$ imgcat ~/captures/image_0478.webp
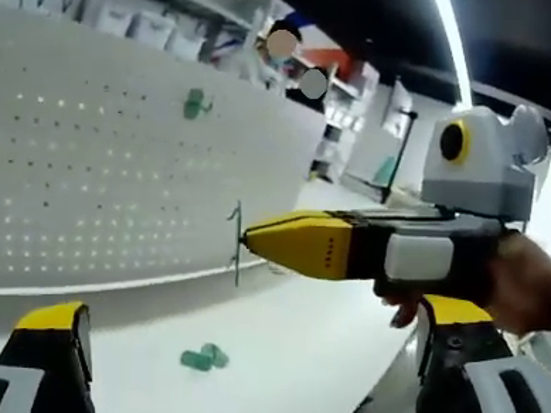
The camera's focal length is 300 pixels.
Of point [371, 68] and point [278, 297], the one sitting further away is point [371, 68].
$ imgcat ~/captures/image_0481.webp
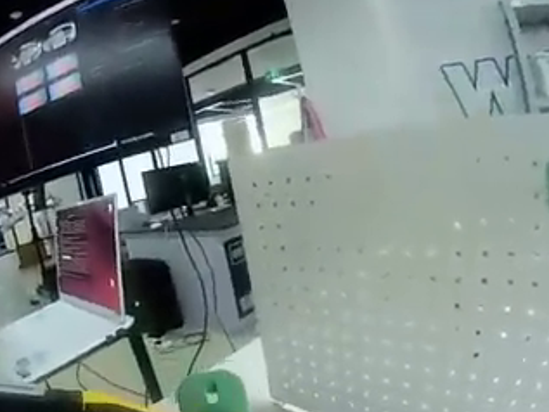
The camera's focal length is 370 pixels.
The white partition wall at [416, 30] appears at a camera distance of 243.7 cm.
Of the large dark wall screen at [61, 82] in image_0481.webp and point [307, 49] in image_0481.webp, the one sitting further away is point [307, 49] in image_0481.webp.
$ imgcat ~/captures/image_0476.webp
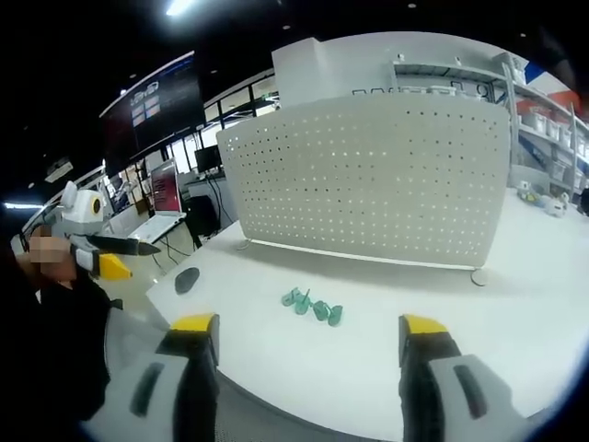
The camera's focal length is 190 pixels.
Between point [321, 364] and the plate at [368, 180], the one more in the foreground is point [321, 364].
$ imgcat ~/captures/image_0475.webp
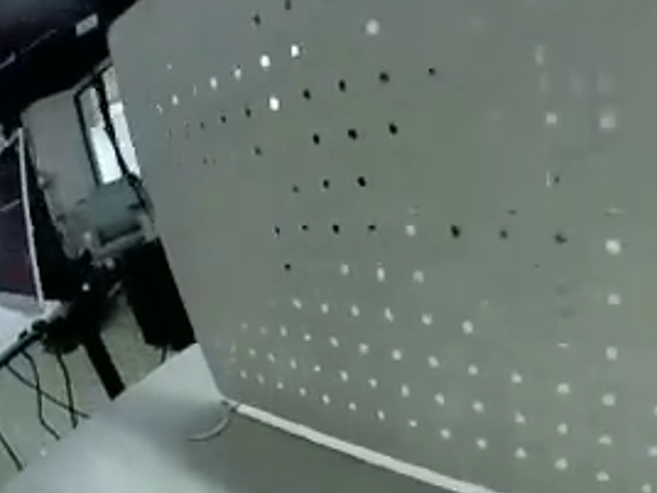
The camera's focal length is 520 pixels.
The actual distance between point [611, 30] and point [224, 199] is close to 26.6 cm.
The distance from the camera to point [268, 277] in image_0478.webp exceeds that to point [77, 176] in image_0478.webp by 35.6 cm.
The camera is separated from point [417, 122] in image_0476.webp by 26.6 cm.
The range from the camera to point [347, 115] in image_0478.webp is 466.6 cm.
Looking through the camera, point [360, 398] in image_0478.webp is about 39.3 cm away.
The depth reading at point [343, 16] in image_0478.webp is 335.6 cm.
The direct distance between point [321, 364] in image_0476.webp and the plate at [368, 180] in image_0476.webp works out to 34.4 cm.
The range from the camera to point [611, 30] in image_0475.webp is 16.1 cm.
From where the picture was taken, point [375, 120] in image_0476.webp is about 30.0 cm away.
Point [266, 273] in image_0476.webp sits 47.7 cm from the camera.
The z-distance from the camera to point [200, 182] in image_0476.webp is 249.6 cm.
